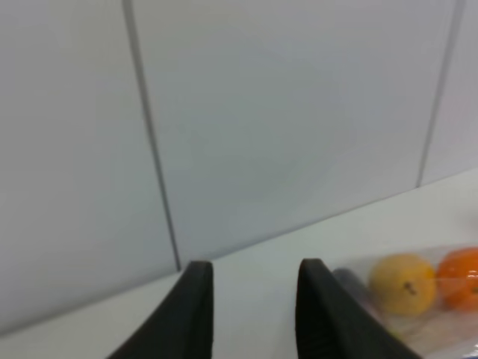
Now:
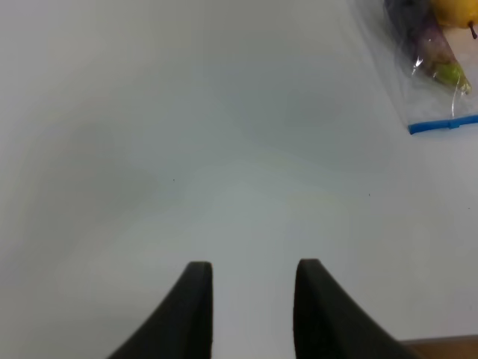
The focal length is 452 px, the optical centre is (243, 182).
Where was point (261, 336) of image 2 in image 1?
out of view
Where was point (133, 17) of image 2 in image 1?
out of view
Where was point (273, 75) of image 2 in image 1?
out of view
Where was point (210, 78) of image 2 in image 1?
out of view
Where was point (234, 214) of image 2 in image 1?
out of view
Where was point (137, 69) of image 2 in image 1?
out of view
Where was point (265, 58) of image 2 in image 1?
out of view
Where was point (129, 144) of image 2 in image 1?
out of view
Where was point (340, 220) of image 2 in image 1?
out of view
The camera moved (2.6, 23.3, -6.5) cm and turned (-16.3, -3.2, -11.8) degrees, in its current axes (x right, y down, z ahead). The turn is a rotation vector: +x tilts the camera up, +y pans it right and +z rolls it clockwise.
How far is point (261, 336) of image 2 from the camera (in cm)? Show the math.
Same point in image 1: out of view, so can't triangulate
Depth ≈ 33.5 cm
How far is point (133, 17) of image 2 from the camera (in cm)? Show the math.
Same point in image 1: out of view, so can't triangulate
Depth ≈ 47.8 cm
